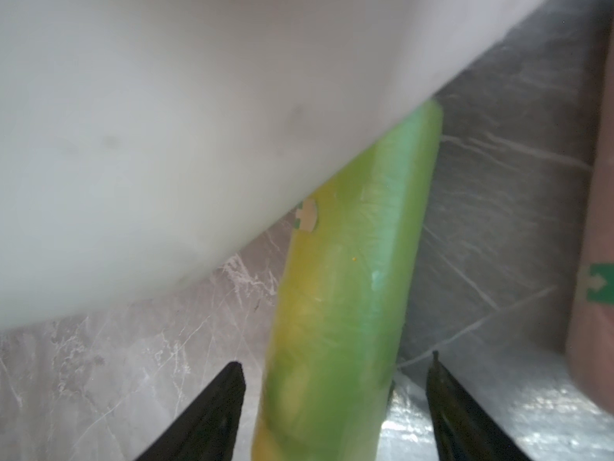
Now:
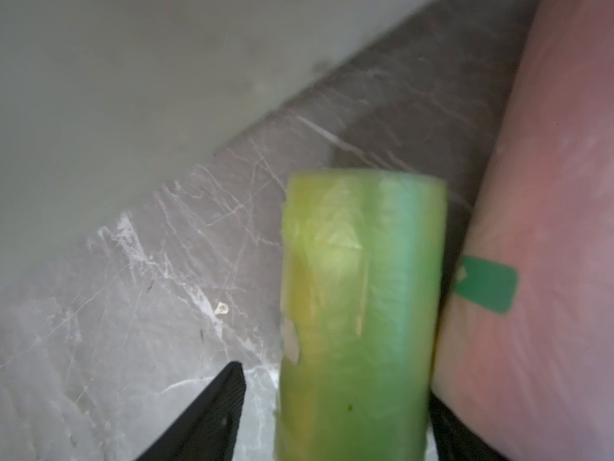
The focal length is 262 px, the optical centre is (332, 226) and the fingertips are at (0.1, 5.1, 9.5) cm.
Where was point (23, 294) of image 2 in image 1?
[133, 335]
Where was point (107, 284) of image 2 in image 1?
[214, 311]
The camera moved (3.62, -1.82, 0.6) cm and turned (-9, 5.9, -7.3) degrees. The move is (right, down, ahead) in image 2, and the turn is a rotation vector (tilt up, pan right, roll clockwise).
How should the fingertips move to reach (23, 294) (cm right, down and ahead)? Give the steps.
In image 1: (133, 335)
Lens distortion: small
Corrected for the turn = (133, 335) rotated by (9, -5.9, 7.3) degrees = (87, 268)
Shift in x = 87 − 23 = 64 px
Pixels from centre = 87 − 332 = -245 px
Depth = (focal length × move right − pixels from centre × move ahead) / shift = (262 × 3.62 − (-245) × 0.6) / 64 = (948.44 − (-147)) / 64 = 1095.44 / 64 = 17.1 cm
Right of the camera ≈ -20.3 cm
Down from the camera ≈ 4.2 cm
Offset = (right, down, depth) − fingertips = (-20.3, 4.2, 17.1) − (0.1, 5.1, 9.5) = (-20.4, -0.9, 7.6) cm
Is that point where the fingertips would close? no
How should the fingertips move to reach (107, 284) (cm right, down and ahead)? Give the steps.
In image 1: (214, 311)
Lens distortion: small
Corrected for the turn = (214, 311) rotated by (9, -5.9, 7.3) degrees = (177, 253)
Shift in x = 177 − 107 = 70 px
Pixels from centre = 177 − 332 = -155 px
Depth = (focal length × move right − pixels from centre × move ahead) / shift = (262 × 3.62 − (-155) × 0.6) / 70 = (948.44 − (-93)) / 70 = 1041.44 / 70 = 14.9 cm
Right of the camera ≈ -12.8 cm
Down from the camera ≈ 3.1 cm
Offset = (right, down, depth) − fingertips = (-12.8, 3.1, 14.9) − (0.1, 5.1, 9.5) = (-12.9, -2.0, 5.4) cm
Is that point where the fingertips would close? no
